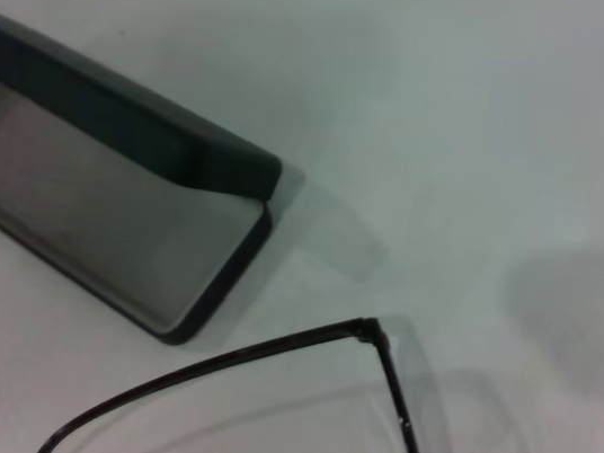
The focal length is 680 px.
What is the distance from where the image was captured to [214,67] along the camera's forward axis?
1.138 feet

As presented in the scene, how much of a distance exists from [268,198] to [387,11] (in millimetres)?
121

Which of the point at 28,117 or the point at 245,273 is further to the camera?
the point at 28,117

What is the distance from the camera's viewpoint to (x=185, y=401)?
0.904ft

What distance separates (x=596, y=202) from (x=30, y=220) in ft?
0.824

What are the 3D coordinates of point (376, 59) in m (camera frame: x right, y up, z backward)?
(0.037, 0.082, -0.332)

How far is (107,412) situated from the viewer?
0.279 m

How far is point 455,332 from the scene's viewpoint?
0.881 feet

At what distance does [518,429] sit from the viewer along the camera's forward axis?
0.249m

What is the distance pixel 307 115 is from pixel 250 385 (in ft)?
0.423

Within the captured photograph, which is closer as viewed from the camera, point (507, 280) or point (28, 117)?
point (507, 280)

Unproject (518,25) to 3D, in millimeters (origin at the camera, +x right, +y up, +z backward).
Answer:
(104, 97, -325)

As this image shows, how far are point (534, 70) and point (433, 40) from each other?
0.167 ft

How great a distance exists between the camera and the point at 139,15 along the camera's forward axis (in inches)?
14.60

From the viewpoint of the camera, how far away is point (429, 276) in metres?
0.280

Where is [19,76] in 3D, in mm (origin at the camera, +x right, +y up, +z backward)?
(-100, 53, -246)

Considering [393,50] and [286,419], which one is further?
[393,50]

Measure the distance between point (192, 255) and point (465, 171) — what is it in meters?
0.125

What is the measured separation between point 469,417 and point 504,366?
24 millimetres

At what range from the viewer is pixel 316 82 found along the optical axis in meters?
0.332

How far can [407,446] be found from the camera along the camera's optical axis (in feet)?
0.833
